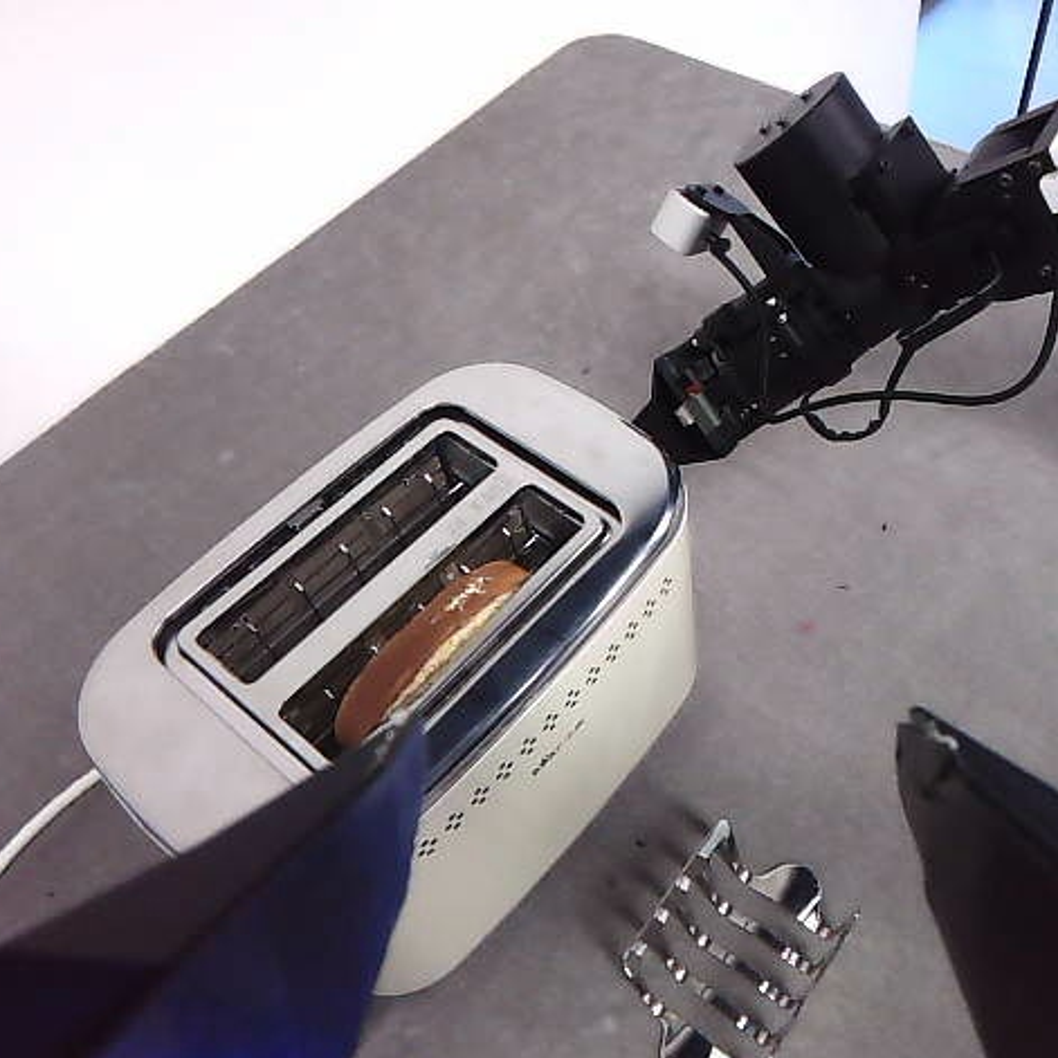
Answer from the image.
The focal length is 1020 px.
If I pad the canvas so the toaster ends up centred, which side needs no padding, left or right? right
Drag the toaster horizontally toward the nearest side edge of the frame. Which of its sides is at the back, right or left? right
